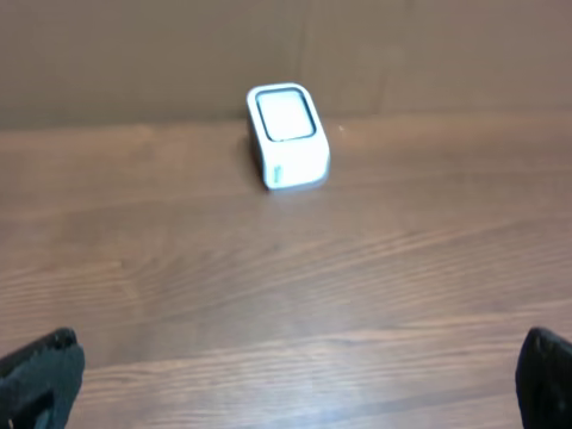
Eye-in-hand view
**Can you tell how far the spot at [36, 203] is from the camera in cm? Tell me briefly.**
Roughly 48.1 centimetres.

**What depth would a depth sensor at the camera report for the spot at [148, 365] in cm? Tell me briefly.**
About 36.8 centimetres.

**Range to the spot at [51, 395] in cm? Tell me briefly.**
8.4 centimetres, roughly.

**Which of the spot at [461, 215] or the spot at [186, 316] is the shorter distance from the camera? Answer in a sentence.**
The spot at [186, 316] is nearer the lens.

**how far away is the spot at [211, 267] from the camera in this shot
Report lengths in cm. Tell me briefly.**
44.5 centimetres, roughly.

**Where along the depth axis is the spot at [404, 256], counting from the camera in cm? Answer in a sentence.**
The spot at [404, 256] sits about 48.1 centimetres away.

